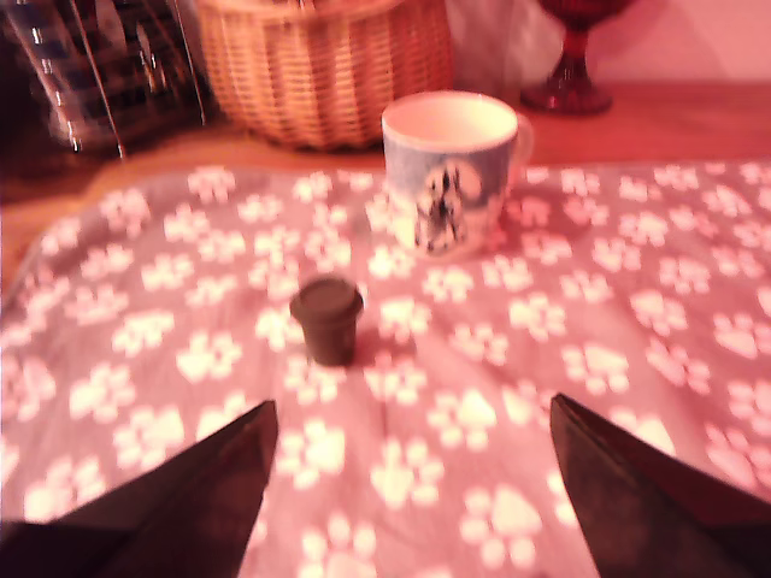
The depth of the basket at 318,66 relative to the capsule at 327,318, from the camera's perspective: farther.
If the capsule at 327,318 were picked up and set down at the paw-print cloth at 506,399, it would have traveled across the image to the right.
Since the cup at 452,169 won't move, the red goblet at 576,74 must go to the left in the image to meet it.
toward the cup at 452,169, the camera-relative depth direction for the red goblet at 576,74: closer
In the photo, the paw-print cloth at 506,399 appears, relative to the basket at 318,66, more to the right.
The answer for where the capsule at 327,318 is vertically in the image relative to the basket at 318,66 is down.
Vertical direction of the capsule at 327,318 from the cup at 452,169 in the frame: down
